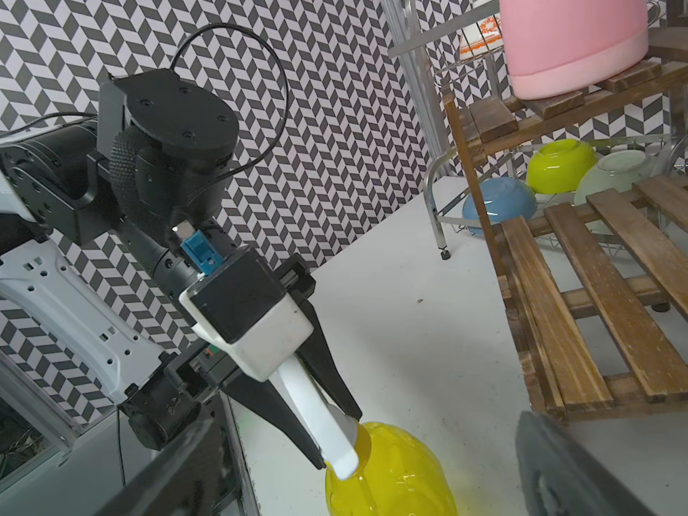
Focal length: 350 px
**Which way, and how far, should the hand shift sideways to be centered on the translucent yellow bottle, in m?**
Right: 0.033 m

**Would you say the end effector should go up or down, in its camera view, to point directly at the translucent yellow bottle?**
Down

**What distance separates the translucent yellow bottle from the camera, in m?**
0.213 m

